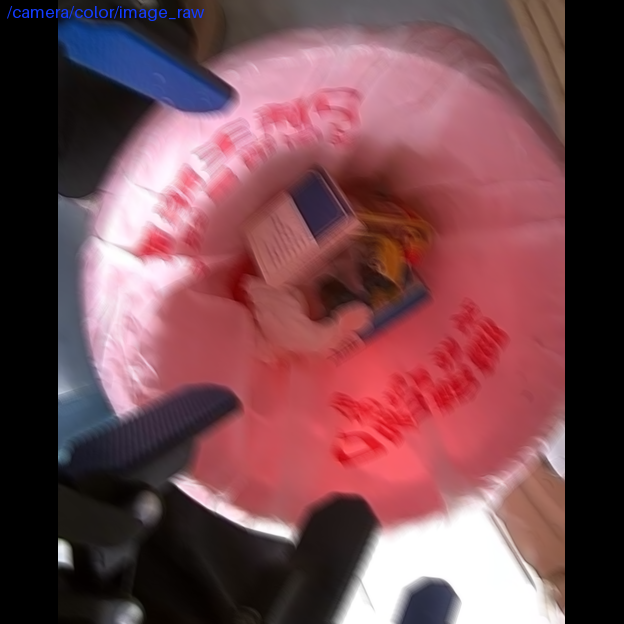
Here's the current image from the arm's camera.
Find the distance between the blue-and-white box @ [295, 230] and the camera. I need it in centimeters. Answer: Around 31.5 centimeters
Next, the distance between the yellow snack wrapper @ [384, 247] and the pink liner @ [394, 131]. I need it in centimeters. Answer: Around 11.1 centimeters
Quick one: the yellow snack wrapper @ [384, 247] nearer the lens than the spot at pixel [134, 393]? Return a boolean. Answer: False
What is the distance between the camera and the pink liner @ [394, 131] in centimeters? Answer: Around 23.8 centimeters
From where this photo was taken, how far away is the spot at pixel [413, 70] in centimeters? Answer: Around 16.6 centimeters
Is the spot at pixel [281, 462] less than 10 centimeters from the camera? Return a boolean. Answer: False
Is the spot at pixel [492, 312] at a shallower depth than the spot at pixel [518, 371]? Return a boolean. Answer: False
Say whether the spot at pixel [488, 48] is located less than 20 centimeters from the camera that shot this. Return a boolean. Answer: False
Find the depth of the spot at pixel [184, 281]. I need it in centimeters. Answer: Around 25.8 centimeters
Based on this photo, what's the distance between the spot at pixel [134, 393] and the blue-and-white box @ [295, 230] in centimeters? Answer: Around 17.6 centimeters
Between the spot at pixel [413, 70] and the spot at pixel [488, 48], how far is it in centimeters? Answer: Around 33.6 centimeters
